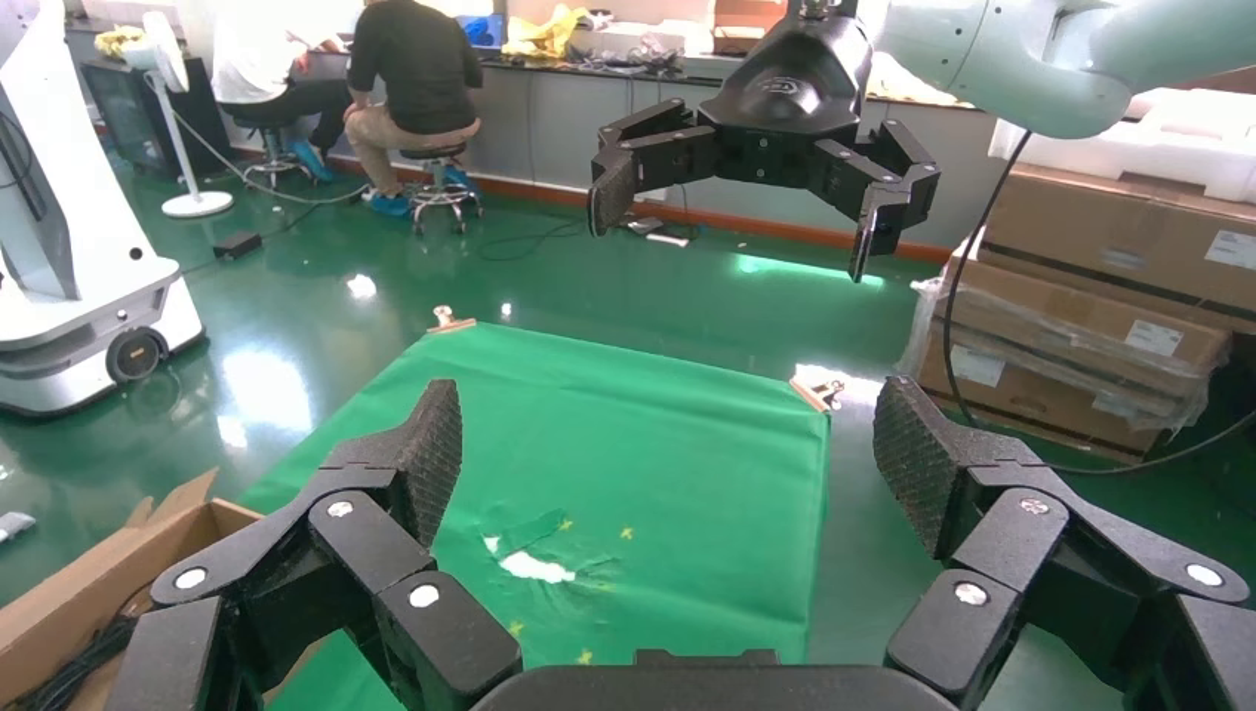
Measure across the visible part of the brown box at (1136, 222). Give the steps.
Physical size ≈ 30.2 cm
Edge pixels: (1116, 298), (1148, 180)
Size in pixels = √((1148 − 1116)² + (298 − 180)²) = 122 px
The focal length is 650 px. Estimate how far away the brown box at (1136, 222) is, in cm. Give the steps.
Distance = focal length × physical size ÷ size in pixels = 650 × 30.2 ÷ 122 = 160.9 cm
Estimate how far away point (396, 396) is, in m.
0.835
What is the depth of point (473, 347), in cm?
93.8
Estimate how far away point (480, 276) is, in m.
2.916
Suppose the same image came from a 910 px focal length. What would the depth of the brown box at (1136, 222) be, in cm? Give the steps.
Distance = focal length × physical size ÷ size in pixels = 910 × 30.2 ÷ 122 = 225.3 cm
